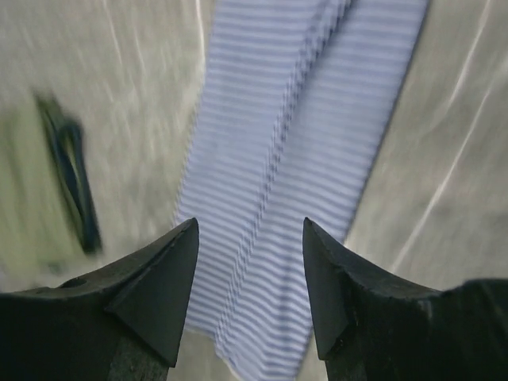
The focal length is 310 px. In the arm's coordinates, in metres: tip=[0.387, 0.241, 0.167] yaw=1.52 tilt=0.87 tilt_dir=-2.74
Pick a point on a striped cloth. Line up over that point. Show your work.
Striped cloth: pixel (282, 152)
Going straight down, the gripper lands at: (332, 191)
Gap right in the picture ~ -0.049 m
Gap up in the picture ~ 0.036 m
Picture right, in the arm's axes = (cos(yaw), sin(yaw)) = (cos(1.52), sin(1.52)) = (0.051, 0.999)
Picture up, in the arm's axes = (-sin(yaw), cos(yaw)) = (-0.999, 0.051)
Move = gap right * picture right + gap up * picture up = -0.049 * (0.051, 0.999) + 0.036 * (-0.999, 0.051) = (-0.038, -0.047) m
New position = tip + move = (0.387, 0.241) + (-0.038, -0.047) = (0.349, 0.194) m
Length of the move = sqrt((-0.038)**2 + (-0.047)**2) = 0.060 m
Lined up before the move (within 0.02 m)? 0.060 >= 0.02, so no
